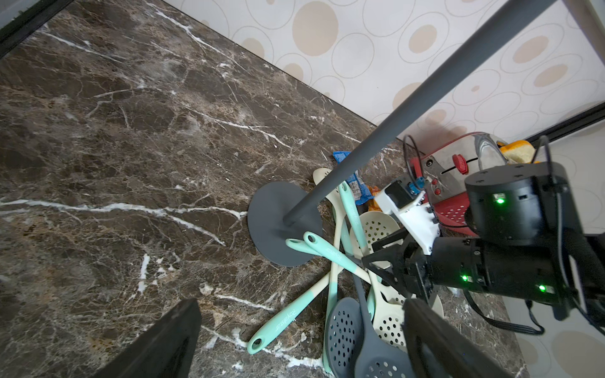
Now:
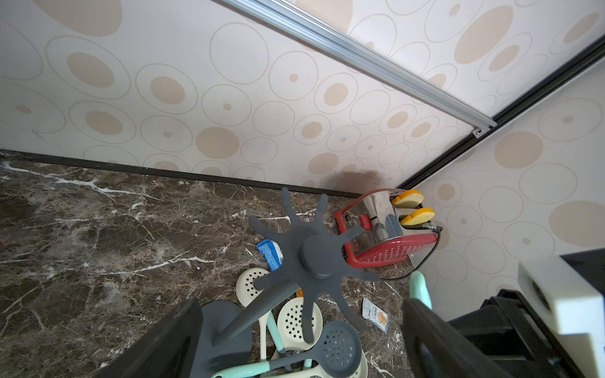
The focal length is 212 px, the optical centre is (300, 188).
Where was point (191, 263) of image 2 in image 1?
[269, 138]
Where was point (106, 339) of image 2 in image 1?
[183, 166]
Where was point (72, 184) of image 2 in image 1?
[169, 21]
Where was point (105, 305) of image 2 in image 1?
[186, 135]
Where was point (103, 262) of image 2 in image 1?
[188, 98]
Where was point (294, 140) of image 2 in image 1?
[397, 49]
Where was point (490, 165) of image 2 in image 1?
out of view
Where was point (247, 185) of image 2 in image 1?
[327, 97]
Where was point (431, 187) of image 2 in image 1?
hidden
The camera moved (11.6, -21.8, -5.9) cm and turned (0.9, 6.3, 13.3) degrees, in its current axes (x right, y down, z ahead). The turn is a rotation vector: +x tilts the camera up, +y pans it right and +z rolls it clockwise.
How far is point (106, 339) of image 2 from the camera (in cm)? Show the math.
Match in image 1: (183, 166)
Lens distortion: small, but non-square pixels can throw off triangulation
Depth by eye: about 35.2 cm
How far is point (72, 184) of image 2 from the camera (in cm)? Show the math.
Match in image 1: (169, 21)
Lens distortion: small, but non-square pixels can throw off triangulation
Depth by eye: about 43.9 cm
